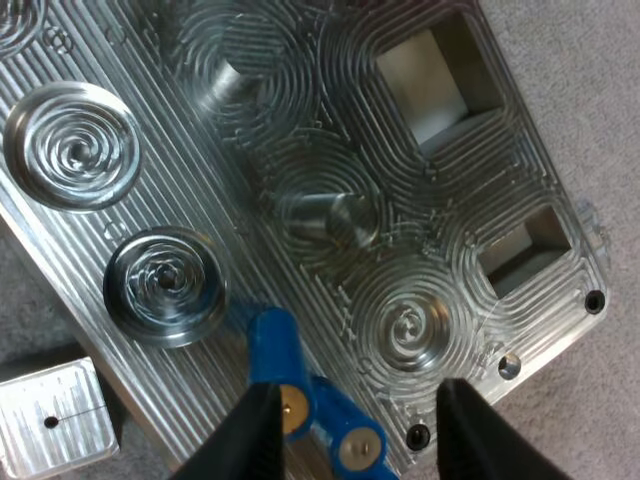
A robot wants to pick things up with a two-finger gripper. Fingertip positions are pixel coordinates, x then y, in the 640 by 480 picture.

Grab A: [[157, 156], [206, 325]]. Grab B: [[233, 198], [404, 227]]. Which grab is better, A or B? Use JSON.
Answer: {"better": "B", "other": "misses"}

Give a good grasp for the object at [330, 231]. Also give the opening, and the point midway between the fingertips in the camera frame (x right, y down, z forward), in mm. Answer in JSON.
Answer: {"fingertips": [[318, 274], [321, 159]], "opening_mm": 38, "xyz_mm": [-3, -11, 202]}

